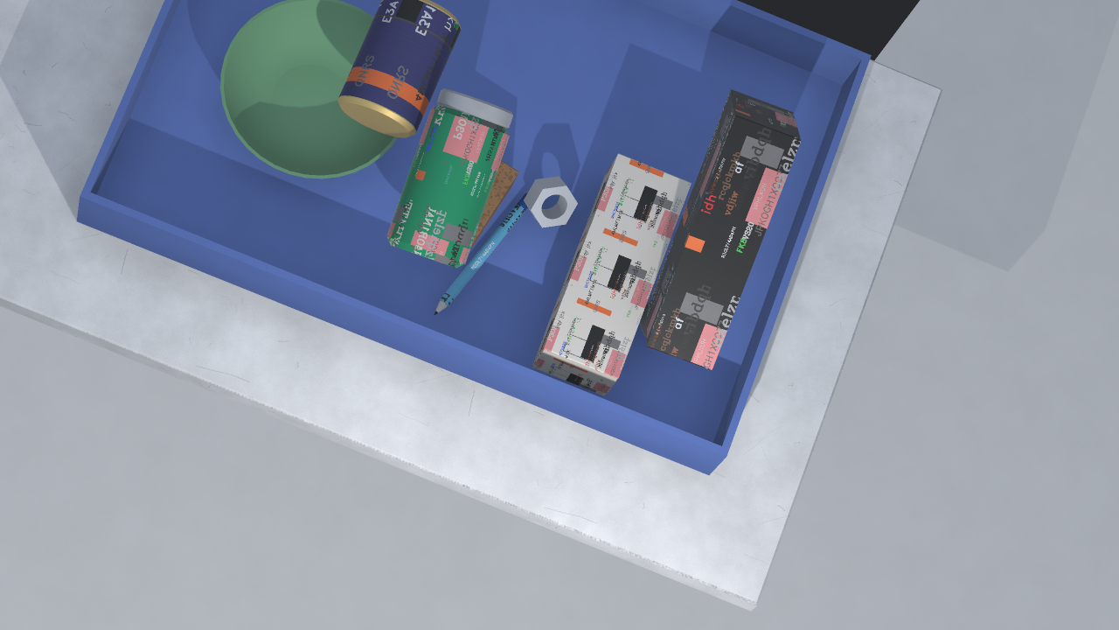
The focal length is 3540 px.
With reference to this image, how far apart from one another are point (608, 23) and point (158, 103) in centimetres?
41.7

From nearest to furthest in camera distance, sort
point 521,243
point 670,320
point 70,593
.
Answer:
point 670,320 < point 521,243 < point 70,593

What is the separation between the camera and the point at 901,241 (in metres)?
4.196

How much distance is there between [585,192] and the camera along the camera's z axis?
3184mm

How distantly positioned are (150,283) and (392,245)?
220 mm

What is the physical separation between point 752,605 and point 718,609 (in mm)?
926

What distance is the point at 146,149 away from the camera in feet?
10.257

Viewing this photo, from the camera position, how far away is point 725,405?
3.153 meters

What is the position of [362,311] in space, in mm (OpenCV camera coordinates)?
(-170, -3, 3048)

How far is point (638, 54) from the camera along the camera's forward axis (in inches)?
127.05

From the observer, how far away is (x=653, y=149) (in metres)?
3.205

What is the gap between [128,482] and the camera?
396.6cm

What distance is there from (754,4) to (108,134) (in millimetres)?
1111

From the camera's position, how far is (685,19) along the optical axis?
10.633 feet

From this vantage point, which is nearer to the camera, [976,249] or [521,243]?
[521,243]

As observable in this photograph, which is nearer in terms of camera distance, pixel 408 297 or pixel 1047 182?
pixel 408 297

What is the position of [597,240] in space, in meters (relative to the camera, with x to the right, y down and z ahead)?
(0.033, -0.066, 3.104)
